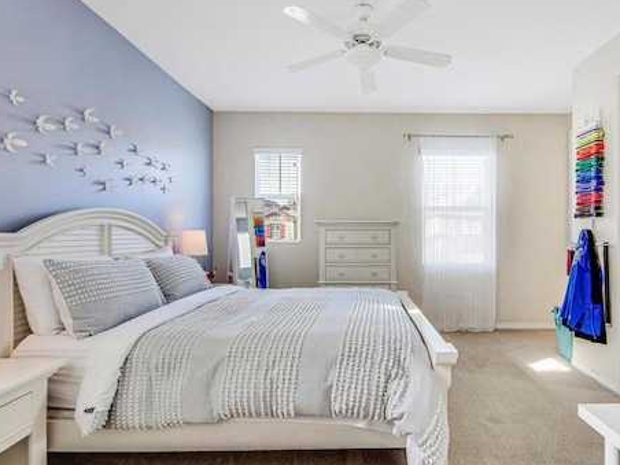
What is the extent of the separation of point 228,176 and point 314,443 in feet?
12.2

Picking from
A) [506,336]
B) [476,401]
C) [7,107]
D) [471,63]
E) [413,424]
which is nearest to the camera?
[413,424]

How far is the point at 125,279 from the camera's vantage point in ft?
7.81

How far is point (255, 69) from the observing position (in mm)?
3690

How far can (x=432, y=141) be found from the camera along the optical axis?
469cm

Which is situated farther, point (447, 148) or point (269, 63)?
point (447, 148)

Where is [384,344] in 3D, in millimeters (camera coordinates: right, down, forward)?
(358, 531, 1799)

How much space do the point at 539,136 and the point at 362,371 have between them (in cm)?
425

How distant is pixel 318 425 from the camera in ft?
6.04

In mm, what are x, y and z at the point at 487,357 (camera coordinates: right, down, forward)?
(1735, 1217, 3592)

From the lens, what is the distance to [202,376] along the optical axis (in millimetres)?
1825

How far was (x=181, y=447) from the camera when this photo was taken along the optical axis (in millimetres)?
1927

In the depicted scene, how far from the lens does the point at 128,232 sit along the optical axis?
313cm

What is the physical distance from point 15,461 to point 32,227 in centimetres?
112

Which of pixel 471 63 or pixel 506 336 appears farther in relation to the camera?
pixel 506 336

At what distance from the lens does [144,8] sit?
2.82 meters

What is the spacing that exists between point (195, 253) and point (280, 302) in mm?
1490

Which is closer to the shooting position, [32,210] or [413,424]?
[413,424]

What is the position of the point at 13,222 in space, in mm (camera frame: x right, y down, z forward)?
(-1542, -45, 2281)

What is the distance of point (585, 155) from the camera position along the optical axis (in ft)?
9.98

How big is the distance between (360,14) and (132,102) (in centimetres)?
193

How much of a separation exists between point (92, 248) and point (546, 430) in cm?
310

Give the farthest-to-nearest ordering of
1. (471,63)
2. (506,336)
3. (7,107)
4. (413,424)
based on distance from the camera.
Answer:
(506,336) → (471,63) → (7,107) → (413,424)
